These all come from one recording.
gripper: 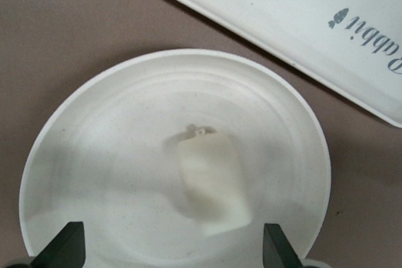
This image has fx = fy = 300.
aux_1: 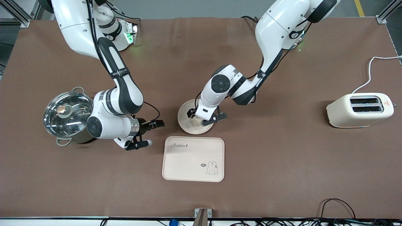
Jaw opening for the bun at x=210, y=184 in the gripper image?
About 3.9 cm

